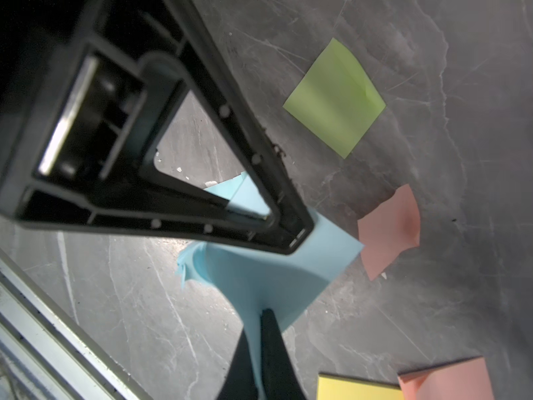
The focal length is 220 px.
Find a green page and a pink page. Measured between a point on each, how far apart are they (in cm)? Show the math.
Green page: pixel (335, 102), depth: about 20.7 cm
Pink page: pixel (389, 228), depth: about 20.3 cm
Offset in the image plane: about 11.8 cm
Depth offset = 20.7 - 20.3 = 0.4 cm
Straight-line distance = sqrt(offset in the image plane^2 + depth offset^2) = sqrt(11.8^2 + 0.4^2) = 11.8 cm
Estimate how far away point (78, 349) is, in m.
0.225
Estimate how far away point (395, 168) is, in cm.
20.3
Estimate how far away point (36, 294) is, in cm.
22.9
